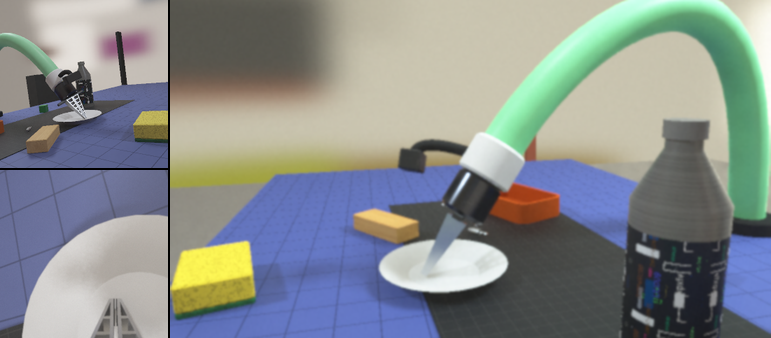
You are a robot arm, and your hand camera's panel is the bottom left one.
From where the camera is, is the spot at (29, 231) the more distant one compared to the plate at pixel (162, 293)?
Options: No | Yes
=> Yes
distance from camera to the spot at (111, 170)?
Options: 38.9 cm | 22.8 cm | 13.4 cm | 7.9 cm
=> 13.4 cm
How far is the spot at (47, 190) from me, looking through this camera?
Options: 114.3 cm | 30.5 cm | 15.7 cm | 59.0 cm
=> 15.7 cm
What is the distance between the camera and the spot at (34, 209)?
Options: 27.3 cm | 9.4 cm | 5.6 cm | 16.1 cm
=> 16.1 cm
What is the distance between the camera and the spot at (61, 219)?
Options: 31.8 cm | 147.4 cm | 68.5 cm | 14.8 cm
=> 14.8 cm
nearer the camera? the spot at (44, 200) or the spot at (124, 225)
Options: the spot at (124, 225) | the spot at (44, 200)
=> the spot at (124, 225)
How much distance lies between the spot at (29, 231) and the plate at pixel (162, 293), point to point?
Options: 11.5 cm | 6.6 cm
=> 11.5 cm
